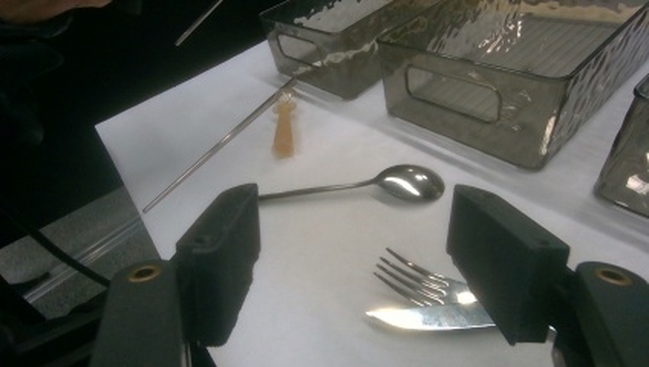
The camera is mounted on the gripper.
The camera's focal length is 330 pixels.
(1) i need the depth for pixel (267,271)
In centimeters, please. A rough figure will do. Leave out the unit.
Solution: 23
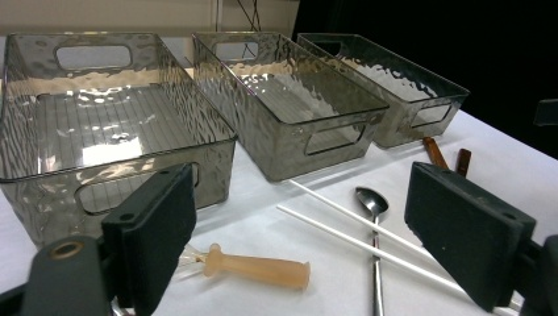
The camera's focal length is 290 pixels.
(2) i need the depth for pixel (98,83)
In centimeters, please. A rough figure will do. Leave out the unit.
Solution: 39
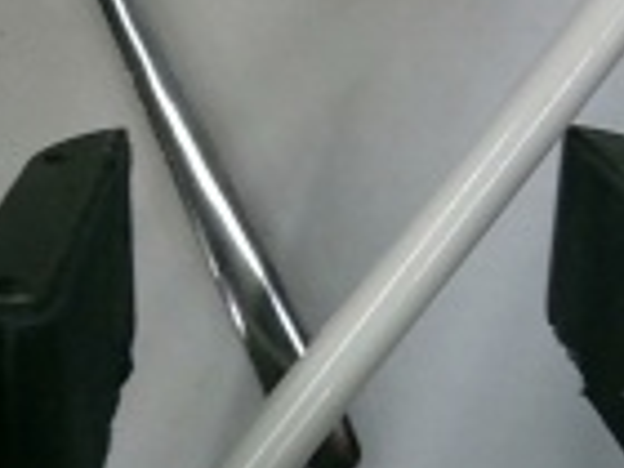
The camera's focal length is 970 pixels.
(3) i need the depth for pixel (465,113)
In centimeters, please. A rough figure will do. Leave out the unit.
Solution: 16
